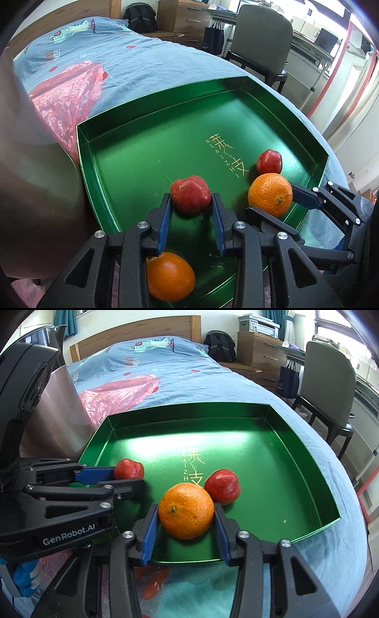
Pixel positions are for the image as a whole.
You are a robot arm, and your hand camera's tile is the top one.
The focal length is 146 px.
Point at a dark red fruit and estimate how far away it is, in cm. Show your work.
Location: (190, 194)
Endpoints: (183, 178), (199, 213)
Apparent size = sqrt((199 - 183)**2 + (213 - 178)**2) = 38 px
True size ~ 2.9 cm
Depth = focal length * true size / apparent size = 146 * 2.9 / 38 = 11.1 cm
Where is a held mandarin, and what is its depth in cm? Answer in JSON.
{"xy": [270, 194], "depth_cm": 10.7}
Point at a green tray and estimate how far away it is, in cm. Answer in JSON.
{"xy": [142, 147], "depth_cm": 15.8}
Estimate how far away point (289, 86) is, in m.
1.075
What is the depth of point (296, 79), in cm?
95.8
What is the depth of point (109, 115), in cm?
14.7
